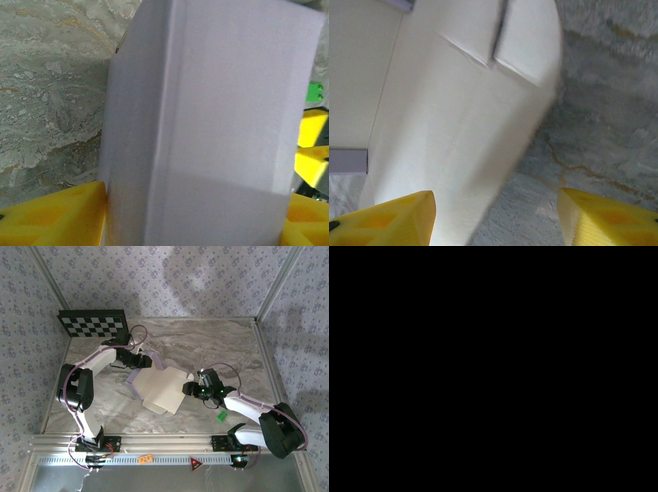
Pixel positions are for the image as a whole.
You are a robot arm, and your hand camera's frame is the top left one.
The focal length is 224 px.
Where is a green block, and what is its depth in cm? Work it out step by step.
Location: (314, 92)
Edge pixels: (314, 81), (314, 102)
Size in the image = 102 - 81 = 21 px
Physical size: about 3.6 cm
Depth = focal length * physical size / size in the image = 224 * 3.6 / 21 = 38.4 cm
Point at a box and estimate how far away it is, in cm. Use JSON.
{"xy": [209, 104], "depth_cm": 4.9}
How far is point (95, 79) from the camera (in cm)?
16.6
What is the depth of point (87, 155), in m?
0.168
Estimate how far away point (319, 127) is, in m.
0.279
